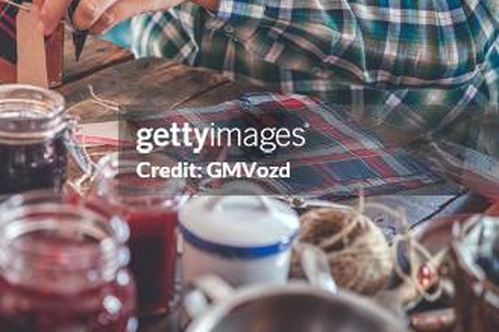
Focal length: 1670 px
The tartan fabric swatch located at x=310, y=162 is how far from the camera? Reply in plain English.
It's about 129 centimeters away.
